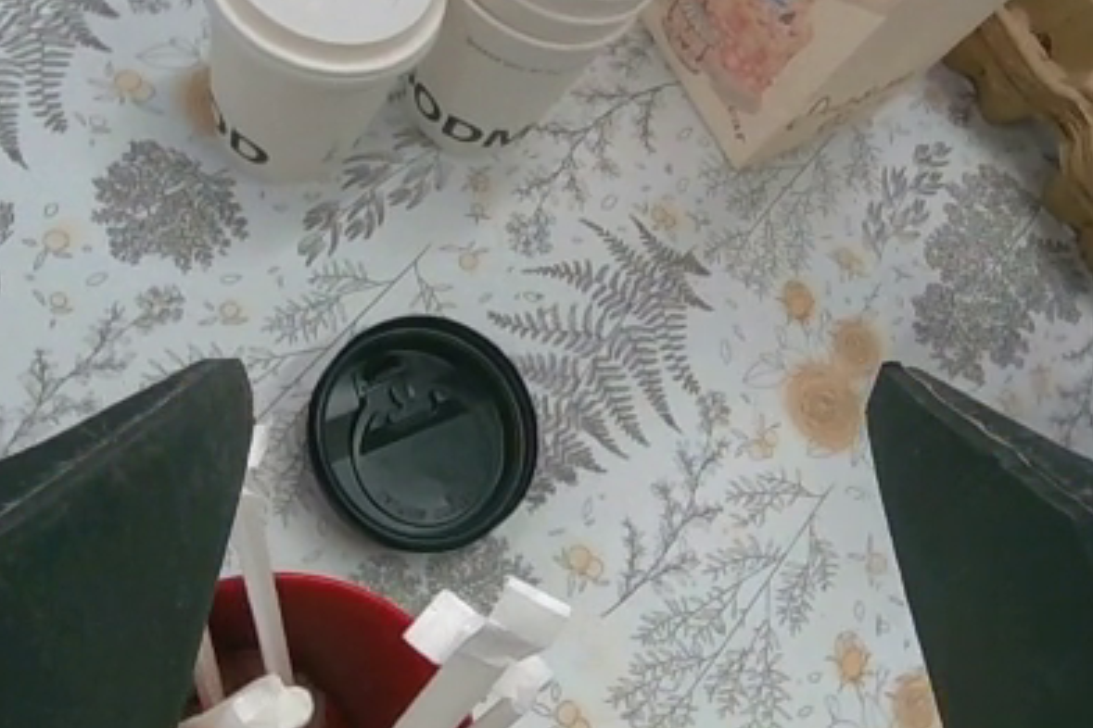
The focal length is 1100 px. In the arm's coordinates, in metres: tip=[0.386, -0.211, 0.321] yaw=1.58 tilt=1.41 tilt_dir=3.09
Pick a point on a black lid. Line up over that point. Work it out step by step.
Black lid: at (421, 415)
Where the gripper would land: (340, 616)
Offset right in the picture ≈ 0.043 m
Offset up in the picture ≈ 0.104 m
Picture right, in the arm's axes = (cos(yaw), sin(yaw)) = (cos(1.58), sin(1.58)) = (-0.009, 1.000)
Picture up, in the arm's axes = (-sin(yaw), cos(yaw)) = (-1.000, -0.009)
Move = offset right · picture right + offset up · picture up = 0.043 · (-0.009, 1.000) + 0.104 · (-1.000, -0.009) = (-0.104, 0.042) m
Goal = tip + move = (0.386, -0.211) + (-0.104, 0.042) = (0.282, -0.169) m
Length of the move = √((-0.104)² + 0.042²) = 0.112 m
Lined up before moving (within 0.02 m)? 0.112 ≥ 0.02, so no
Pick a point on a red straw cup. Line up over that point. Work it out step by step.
Red straw cup: at (365, 676)
Where the gripper would land: (340, 616)
Offset right in the picture ≈ 0.018 m
Offset up in the picture ≈ -0.006 m
Picture right, in the arm's axes = (cos(yaw), sin(yaw)) = (cos(1.58), sin(1.58)) = (-0.009, 1.000)
Picture up, in the arm's axes = (-sin(yaw), cos(yaw)) = (-1.000, -0.009)
Move = offset right · picture right + offset up · picture up = 0.018 · (-0.009, 1.000) + (-0.006) · (-1.000, -0.009) = (0.006, 0.018) m
Goal = tip + move = (0.386, -0.211) + (0.006, 0.018) = (0.392, -0.193) m
Length of the move = √(0.006² + 0.018²) = 0.019 m
Lined up before moving (within 0.02 m)? 0.019 < 0.02, so yes
